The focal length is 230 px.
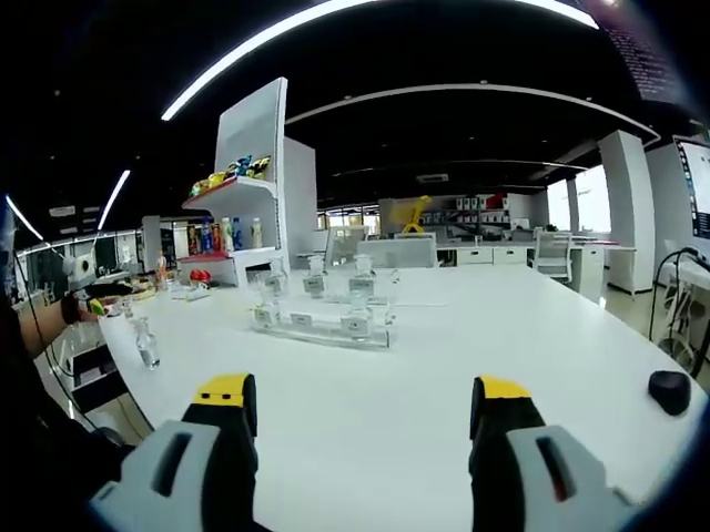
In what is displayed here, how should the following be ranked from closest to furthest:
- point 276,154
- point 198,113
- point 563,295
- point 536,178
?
point 563,295 < point 276,154 < point 198,113 < point 536,178

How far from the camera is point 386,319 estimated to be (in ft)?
1.306

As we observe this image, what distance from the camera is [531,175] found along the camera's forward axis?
4.654 meters

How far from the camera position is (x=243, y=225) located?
1318 millimetres

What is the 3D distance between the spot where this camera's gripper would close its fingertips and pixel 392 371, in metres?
0.215

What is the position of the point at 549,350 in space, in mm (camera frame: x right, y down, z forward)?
(311, 140, 281)

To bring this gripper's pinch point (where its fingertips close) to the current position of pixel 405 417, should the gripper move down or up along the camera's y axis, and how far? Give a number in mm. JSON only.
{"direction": "down", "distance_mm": 112}

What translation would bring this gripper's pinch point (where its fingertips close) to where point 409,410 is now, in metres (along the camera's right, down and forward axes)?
(0.042, 0.110, 0.102)

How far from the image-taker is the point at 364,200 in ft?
18.307

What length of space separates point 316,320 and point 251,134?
1468mm

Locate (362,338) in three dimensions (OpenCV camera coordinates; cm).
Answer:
(-0.3, 12.7, 40.5)

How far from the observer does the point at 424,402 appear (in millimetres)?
240

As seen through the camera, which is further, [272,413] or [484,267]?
[484,267]

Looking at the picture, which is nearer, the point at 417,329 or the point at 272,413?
the point at 272,413

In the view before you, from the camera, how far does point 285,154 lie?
3.109 meters

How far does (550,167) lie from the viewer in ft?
13.255

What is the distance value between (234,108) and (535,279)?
2.215 m

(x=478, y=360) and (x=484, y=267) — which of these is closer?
(x=478, y=360)

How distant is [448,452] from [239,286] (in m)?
1.094

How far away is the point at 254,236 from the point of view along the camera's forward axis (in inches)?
48.73

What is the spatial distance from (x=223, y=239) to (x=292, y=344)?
0.894 meters

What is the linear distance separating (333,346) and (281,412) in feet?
0.629

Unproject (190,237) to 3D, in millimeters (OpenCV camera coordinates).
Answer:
(-1157, -198, 1242)

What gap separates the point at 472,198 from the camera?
17.910 feet

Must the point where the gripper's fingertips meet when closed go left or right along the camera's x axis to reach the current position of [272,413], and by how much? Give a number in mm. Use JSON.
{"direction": "left", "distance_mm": 121}

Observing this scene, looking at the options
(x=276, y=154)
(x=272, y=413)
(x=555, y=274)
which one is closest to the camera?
(x=272, y=413)

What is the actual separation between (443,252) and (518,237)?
2.534 meters
